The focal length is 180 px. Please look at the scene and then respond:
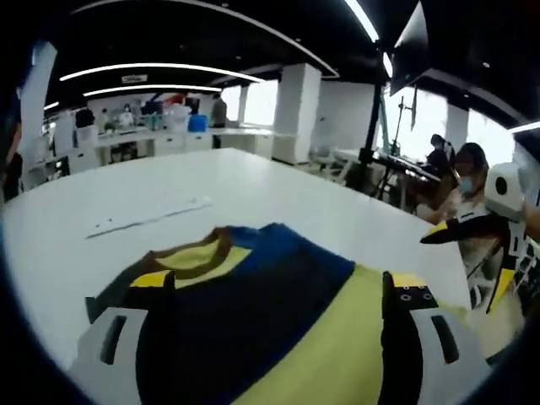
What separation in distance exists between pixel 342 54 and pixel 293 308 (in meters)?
4.44

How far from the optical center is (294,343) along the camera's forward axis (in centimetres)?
12.9

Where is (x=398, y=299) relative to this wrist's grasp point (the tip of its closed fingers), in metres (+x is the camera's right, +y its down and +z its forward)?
(0.062, -0.001, -0.062)

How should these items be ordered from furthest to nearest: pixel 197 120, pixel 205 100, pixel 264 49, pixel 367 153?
1. pixel 205 100
2. pixel 264 49
3. pixel 197 120
4. pixel 367 153

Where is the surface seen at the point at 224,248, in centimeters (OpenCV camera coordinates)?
(-7.4, 7.0, 23.9)

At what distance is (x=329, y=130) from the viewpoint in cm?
450.4

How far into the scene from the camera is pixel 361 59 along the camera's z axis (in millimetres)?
2767

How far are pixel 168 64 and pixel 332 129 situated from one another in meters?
4.88

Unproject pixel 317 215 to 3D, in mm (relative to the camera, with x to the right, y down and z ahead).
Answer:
(87, 36, 385)

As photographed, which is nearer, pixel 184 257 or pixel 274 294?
pixel 274 294

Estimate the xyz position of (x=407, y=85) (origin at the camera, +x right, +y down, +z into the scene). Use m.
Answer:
(0.608, -0.532, 0.547)

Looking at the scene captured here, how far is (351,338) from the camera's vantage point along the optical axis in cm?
13.3

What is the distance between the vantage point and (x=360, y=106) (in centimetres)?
383.1

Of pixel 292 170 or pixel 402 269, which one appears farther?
pixel 292 170

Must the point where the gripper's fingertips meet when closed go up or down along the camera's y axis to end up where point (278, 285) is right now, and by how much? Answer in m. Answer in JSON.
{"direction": "down", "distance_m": 0.051}

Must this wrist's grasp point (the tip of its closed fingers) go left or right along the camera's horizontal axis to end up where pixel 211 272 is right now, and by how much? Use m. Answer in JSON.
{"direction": "left", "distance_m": 0.078}

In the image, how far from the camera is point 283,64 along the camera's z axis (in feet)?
12.50

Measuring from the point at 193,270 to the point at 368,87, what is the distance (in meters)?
5.13

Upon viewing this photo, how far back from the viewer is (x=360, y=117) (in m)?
3.90

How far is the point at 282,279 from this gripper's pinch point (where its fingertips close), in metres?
0.09

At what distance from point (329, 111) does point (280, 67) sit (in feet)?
6.11

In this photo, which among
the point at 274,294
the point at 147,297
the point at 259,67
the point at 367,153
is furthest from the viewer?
the point at 259,67

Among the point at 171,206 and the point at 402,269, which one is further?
the point at 171,206

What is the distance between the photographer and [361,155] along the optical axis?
28.34 inches

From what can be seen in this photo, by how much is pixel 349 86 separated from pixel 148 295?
17.347 feet

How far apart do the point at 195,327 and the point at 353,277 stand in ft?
0.69

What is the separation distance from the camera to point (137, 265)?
170 millimetres
